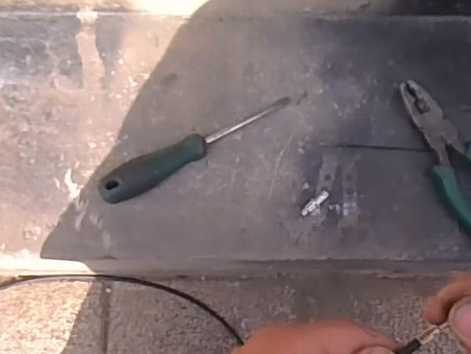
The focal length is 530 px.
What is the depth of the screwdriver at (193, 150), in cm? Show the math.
Opposite edges: (99, 195), (290, 99)
Actual size parallel to the image plane ≈ 21.0 cm
Apparent size = √((290 - 99)² + (195 - 99)²) = 214 px
Depth = focal length × actual size / apparent size = 530 × 21.0 / 214 = 52.0 cm
